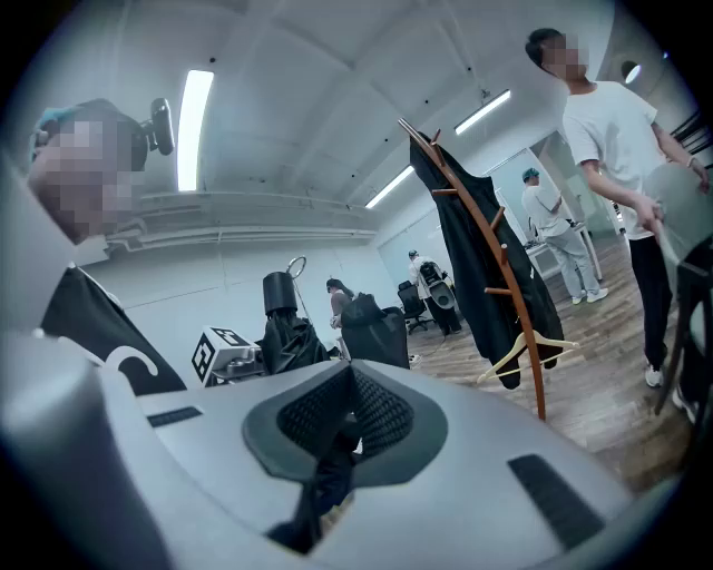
I'm checking: the surface at (250, 150) further than 400 centimeters from the camera?
No.
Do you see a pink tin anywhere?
No.
In this picture, how far from the camera is the coat rack at (509, 277)? Answer in cm. (Use 'skip' if it's out of view.)
44 centimeters.
